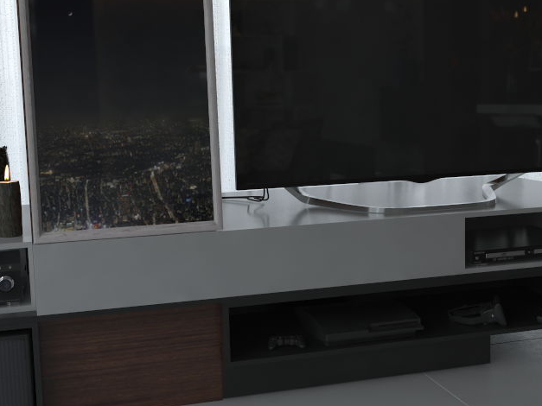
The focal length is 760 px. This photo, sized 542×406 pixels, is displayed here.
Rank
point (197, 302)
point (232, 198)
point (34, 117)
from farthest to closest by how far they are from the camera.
point (232, 198) > point (197, 302) > point (34, 117)

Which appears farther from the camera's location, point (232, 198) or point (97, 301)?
point (232, 198)

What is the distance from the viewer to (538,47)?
8.28ft

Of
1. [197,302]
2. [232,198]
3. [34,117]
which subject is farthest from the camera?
[232,198]

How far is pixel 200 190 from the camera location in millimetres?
2089

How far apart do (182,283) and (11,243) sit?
463 millimetres

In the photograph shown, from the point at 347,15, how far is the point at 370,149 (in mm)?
419

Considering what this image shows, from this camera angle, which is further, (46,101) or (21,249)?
(21,249)

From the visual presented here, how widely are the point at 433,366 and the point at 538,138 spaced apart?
844 millimetres

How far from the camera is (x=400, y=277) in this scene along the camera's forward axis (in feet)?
7.42

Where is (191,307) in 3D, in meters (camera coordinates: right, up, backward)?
(-0.22, -0.29, -2.16)

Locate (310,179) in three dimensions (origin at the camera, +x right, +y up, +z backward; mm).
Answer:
(123, 74, -2367)

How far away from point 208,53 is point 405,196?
3.24 ft

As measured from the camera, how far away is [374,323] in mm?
2289

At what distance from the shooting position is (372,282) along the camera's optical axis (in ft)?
7.35

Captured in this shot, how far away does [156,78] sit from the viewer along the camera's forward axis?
2.04m

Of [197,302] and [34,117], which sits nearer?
[34,117]

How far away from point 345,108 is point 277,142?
0.24 meters

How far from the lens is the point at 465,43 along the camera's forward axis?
245cm

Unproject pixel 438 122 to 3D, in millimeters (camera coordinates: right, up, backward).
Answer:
(541, 261, -2459)

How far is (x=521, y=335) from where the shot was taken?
272 cm

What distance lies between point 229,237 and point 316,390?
0.55 meters

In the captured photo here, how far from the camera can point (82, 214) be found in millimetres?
2009
